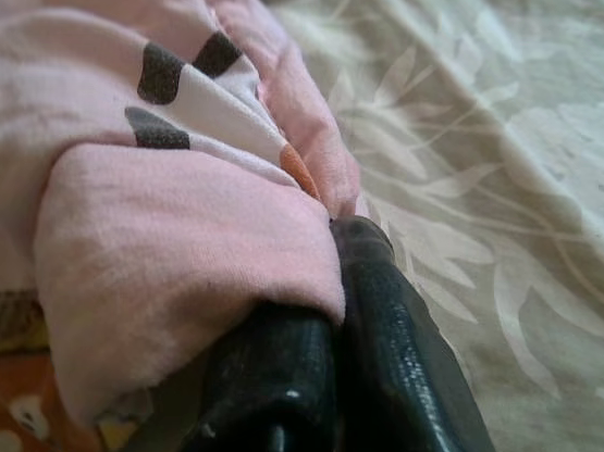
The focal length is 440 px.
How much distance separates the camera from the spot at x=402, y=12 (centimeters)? 24.5 cm.
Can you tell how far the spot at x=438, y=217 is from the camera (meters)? 0.175 m.
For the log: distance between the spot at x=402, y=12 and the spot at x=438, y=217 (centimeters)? 13.8 cm.
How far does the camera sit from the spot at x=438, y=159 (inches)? 7.5 in.
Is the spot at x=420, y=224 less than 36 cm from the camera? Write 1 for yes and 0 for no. 1
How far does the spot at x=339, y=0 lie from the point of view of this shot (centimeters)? 24.5 cm.
